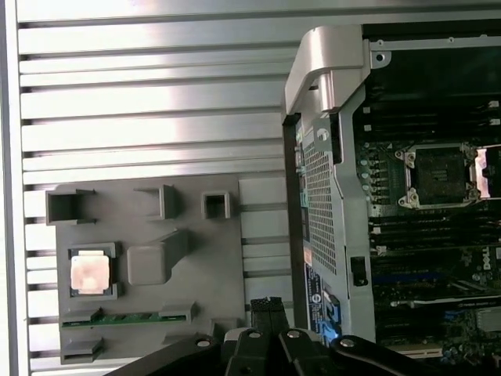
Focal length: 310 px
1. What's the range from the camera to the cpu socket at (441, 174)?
359 millimetres
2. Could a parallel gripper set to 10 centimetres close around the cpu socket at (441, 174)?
yes
